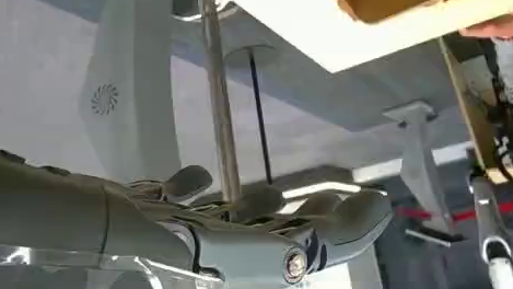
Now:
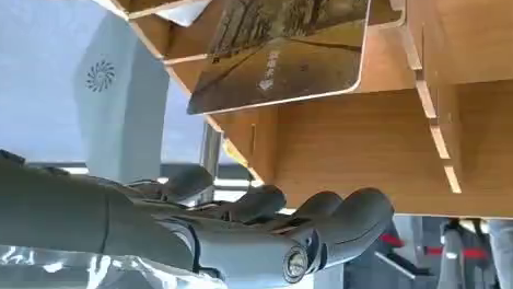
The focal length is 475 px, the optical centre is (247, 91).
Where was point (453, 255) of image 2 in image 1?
[485, 201]
